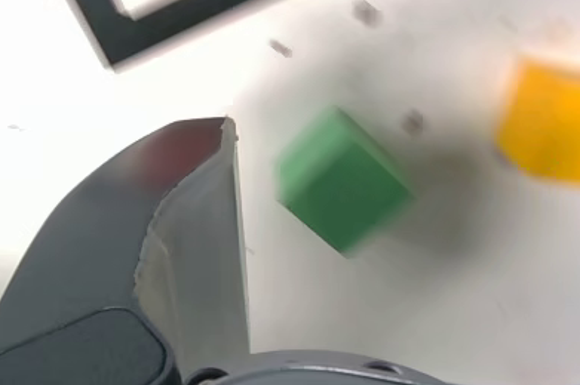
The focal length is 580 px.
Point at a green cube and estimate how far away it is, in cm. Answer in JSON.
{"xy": [343, 187], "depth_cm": 23.4}
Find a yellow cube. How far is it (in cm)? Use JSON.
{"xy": [577, 128], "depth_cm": 22.3}
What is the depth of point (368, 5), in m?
0.242
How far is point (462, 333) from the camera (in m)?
0.314
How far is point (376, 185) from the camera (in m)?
0.234
